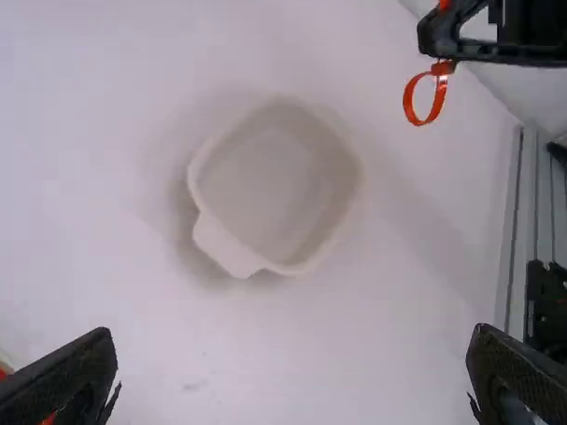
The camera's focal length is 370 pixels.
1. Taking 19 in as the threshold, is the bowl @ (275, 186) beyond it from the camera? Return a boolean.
false
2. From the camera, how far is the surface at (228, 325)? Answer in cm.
about 29.8 cm
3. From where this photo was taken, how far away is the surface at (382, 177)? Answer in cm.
about 47.6 cm
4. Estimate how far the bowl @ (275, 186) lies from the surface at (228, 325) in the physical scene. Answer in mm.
about 149 mm
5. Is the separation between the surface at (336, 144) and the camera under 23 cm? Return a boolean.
false
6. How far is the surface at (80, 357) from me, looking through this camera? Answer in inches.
about 3.1 in
